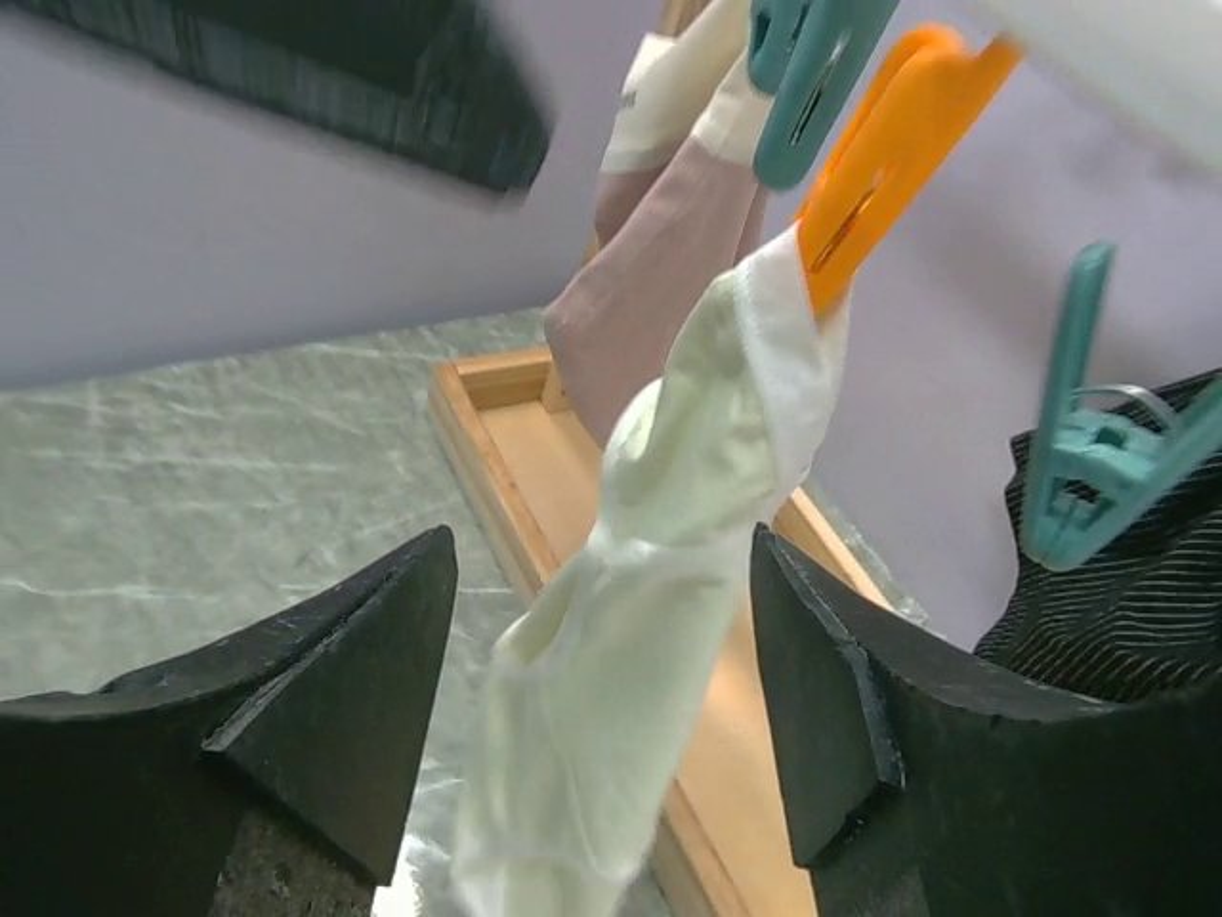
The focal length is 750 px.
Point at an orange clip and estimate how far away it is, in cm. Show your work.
Pixel: (930, 86)
Edge pixels: (848, 128), (923, 184)
Span in the image = sqrt((923 - 848)^2 + (184 - 128)^2) = 94 px
Actual span ≈ 1.8 cm
Distance = focal length * actual span / span in the image = 750 * 1.8 / 94 = 14.4 cm
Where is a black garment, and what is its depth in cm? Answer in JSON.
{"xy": [1121, 629], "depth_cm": 35.3}
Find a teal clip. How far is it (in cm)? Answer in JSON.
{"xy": [812, 46], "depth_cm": 18.0}
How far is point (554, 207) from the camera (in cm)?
67.2
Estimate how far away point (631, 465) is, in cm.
20.0
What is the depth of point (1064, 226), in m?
0.496
